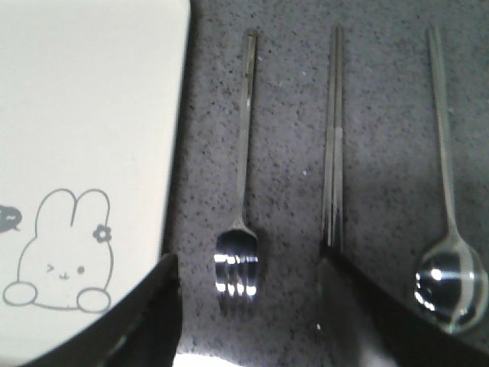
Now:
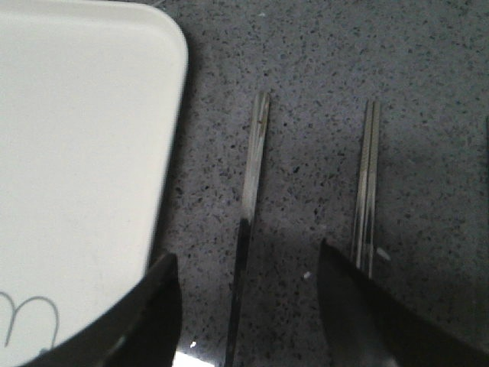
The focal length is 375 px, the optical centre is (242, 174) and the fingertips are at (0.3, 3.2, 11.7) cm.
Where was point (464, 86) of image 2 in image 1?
[407, 8]
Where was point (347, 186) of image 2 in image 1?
[320, 90]
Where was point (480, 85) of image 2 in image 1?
[420, 6]
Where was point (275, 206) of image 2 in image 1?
[266, 111]
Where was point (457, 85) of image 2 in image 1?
[401, 8]
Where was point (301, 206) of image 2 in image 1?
[286, 109]
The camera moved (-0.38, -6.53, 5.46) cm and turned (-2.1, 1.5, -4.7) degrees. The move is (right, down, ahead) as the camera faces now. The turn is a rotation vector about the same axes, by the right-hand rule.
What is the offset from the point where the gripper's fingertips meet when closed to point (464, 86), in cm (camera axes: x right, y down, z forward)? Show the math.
Same point in image 1: (407, 8)
Lens distortion: small
Corrected for the turn = (407, 8) rotated by (2.1, -1.5, 4.7) degrees = (412, 7)
Parallax in y = 7 − 86 = -79 px
Pixels from centre = 7 − 174 = -167 px
Depth = (focal length × move down − pixels from centre × move ahead) / parallax = (375 × (-6.53) − (-167) × 5.46) / (-79) = (-2448.75 − (-911.82)) / (-79) = -1536.93 / (-79) = 19.5 cm
Right of the camera = (x − centre x) × depth / focal length = (464 − 242) × 19.5 / 375 = 11.5 cm
Down from the camera = (y − centre y) × depth / focal length = (86 − 174) × 19.5 / 375 = -4.6 cm
Offset = (right, down, depth) − fingertips = (11.5, -4.6, 19.5) − (0.3, 3.2, 11.7) = (11.2, -7.8, 7.8) cm
Would closing now pinch that exact spot? no
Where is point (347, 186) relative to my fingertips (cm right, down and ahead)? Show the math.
Same point in image 1: (320, 90)
Lens distortion: small
Corrected for the turn = (320, 90) rotated by (2.1, -1.5, 4.7) degrees = (318, 82)
Parallax in y = 82 − 186 = -104 px
Pixels from centre = 82 − 174 = -92 px
Depth = (focal length × move down − pixels from centre × move ahead) / parallax = (375 × (-6.53) − (-92) × 5.46) / (-104) = (-2448.75 − (-502.32)) / (-104) = -1946.43 / (-104) = 18.7 cm
Right of the camera = (x − centre x) × depth / focal length = (347 − 242) × 18.7 / 375 = 5.2 cm
Down from the camera = (y − centre y) × depth / focal length = (186 − 174) × 18.7 / 375 = 0.6 cm
Offset = (right, down, depth) − fingertips = (5.2, 0.6, 18.7) − (0.3, 3.2, 11.7) = (4.9, -2.6, 7.0) cm
Would closing now pinch that exact spot? no
